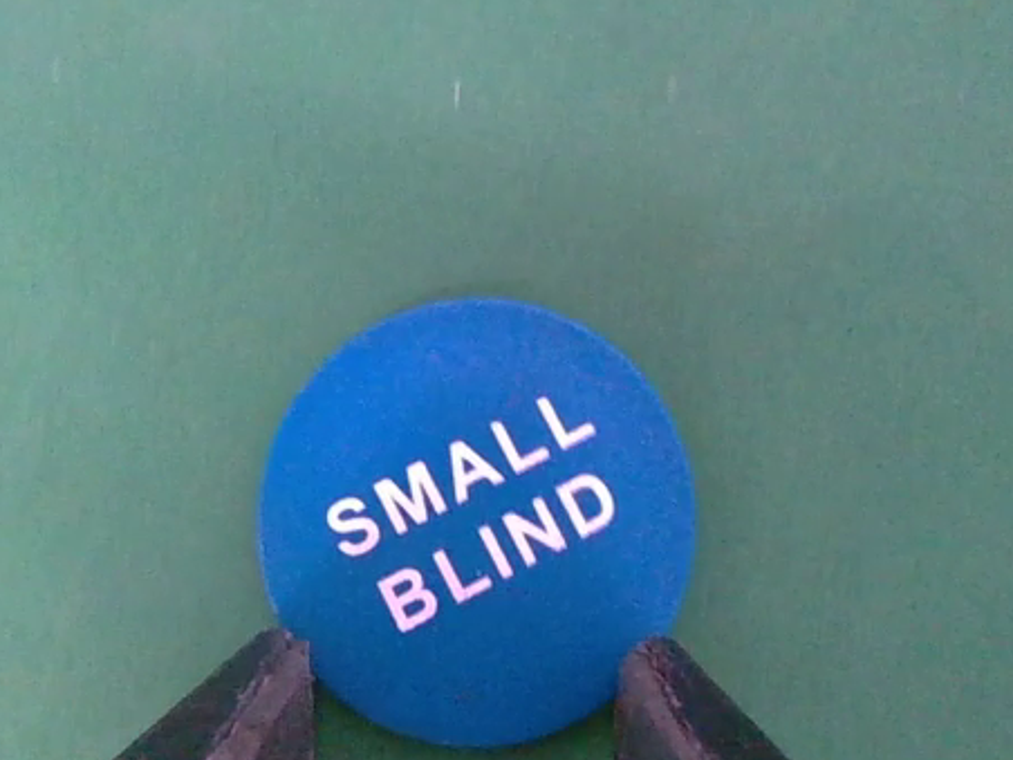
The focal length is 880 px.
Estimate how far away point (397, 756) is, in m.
0.096
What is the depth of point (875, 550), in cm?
10.0
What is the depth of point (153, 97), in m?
0.104
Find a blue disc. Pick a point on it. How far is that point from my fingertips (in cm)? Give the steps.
Where the fingertips would meet: at (472, 682), depth ≈ 9.5 cm
Blue disc: at (478, 523), depth ≈ 9.3 cm
Forward = object depth - fingertip depth = 9.3 - 9.5 = -0.2 cm
Right of the fingertips ≈ 0.1 cm
Down from the fingertips ≈ -1.8 cm
Straight-line distance = √(forward² + right² + down²) = √((-0.2)² + 0.1² + (-1.8)²) = 1.8 cm
